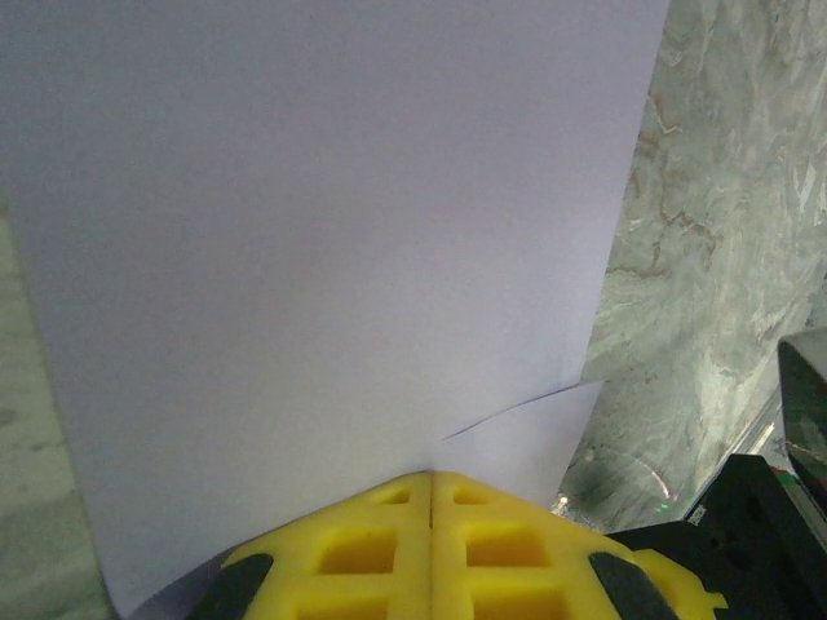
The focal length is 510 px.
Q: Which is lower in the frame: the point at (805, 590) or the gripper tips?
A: the point at (805, 590)
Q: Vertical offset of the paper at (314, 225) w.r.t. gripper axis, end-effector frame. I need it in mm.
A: 55 up
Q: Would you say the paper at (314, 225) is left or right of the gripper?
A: left
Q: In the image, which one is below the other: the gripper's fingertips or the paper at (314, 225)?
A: the gripper's fingertips
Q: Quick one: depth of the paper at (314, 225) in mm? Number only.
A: 58
